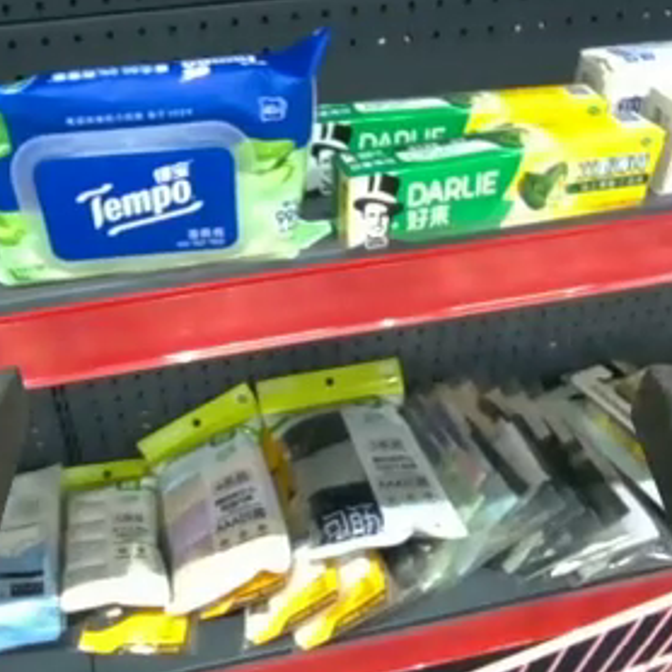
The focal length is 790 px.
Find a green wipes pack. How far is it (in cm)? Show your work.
Location: (119, 168)
Edges: (109, 67), (127, 270)
Apparent size = √((127 - 109)² + (270 - 67)²) = 204 px
True size ≈ 10.0 cm
Distance from the camera = focal length × true size / apparent size = 790 × 10.0 / 204 = 38.7 cm
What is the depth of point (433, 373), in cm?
93.5
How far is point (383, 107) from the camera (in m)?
0.457
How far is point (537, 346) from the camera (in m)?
0.944
